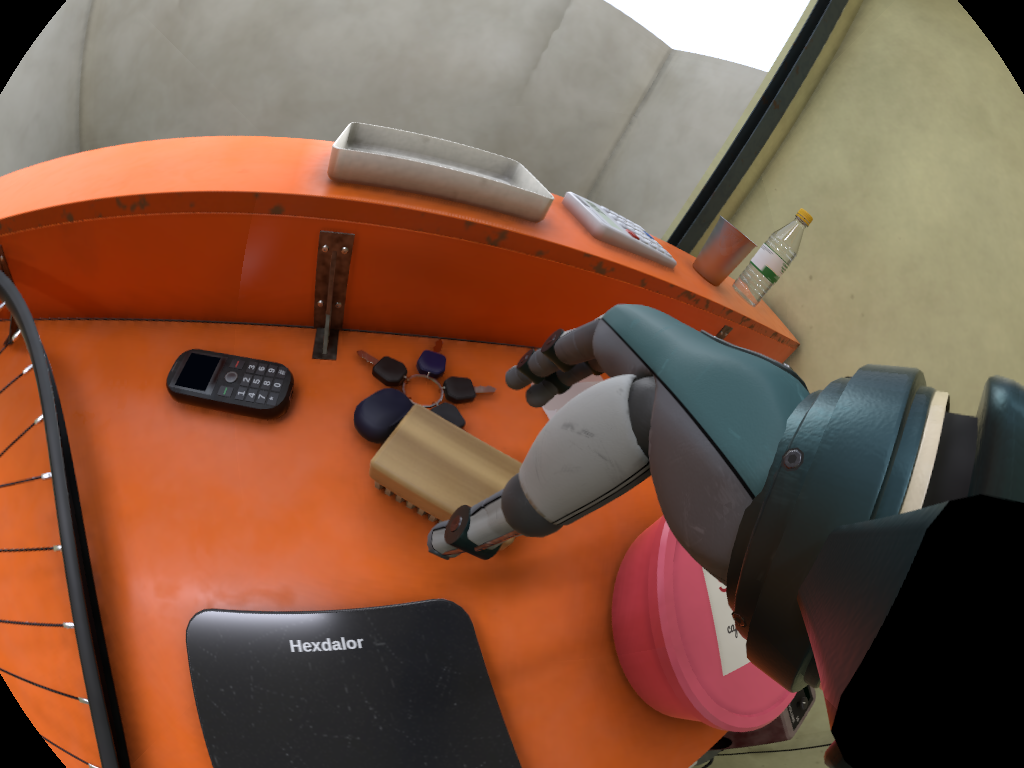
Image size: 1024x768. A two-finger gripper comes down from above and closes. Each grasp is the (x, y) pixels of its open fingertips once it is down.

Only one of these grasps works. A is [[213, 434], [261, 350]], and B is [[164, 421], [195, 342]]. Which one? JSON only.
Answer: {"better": "A", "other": "off_balance"}

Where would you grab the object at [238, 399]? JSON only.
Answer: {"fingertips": [[195, 426], [265, 355]]}

